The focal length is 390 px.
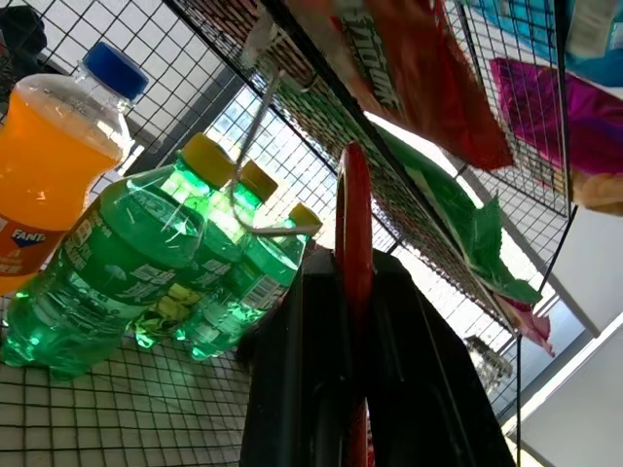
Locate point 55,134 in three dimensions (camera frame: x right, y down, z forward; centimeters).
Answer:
(-11.7, -4.5, 17.7)

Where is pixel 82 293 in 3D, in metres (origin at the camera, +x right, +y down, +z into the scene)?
(-0.112, 0.030, 0.190)

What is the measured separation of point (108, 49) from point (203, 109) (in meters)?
0.553

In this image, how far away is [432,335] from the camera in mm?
67

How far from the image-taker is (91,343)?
205mm

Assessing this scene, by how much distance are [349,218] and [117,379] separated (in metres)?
0.231

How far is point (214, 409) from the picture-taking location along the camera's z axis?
29.3cm

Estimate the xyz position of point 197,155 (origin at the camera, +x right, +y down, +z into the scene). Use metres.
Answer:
(-0.059, -0.041, 0.203)

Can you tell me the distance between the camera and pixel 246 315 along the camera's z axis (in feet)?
1.062

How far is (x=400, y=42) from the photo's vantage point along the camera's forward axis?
109 millimetres

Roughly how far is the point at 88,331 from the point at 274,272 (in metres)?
0.147

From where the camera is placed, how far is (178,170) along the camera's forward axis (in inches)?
8.07

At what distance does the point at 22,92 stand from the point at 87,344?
0.417ft

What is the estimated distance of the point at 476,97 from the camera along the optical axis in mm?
117

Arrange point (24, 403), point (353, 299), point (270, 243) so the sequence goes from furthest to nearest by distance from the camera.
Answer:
point (270, 243)
point (24, 403)
point (353, 299)

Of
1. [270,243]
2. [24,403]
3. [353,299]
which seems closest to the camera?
[353,299]

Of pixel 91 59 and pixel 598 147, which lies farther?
pixel 598 147

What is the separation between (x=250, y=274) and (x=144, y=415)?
12.3 cm

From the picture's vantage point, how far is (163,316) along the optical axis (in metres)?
0.280

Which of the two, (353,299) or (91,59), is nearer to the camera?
(353,299)

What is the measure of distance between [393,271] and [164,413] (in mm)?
231

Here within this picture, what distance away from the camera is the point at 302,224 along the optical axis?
1.087ft

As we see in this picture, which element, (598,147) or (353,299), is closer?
(353,299)
